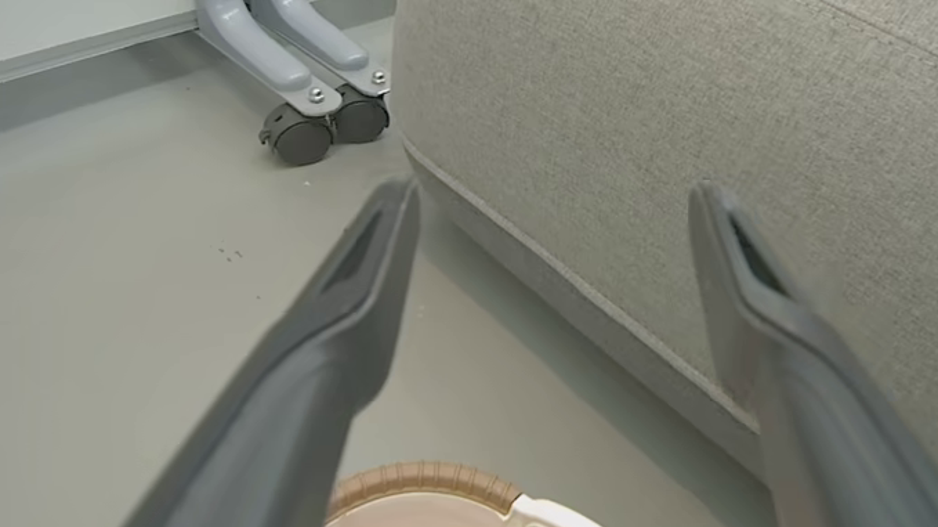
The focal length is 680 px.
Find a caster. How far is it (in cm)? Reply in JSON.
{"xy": [296, 133], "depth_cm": 61.8}
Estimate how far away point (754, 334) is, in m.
0.082
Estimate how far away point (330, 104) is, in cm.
62.6
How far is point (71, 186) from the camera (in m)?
0.570
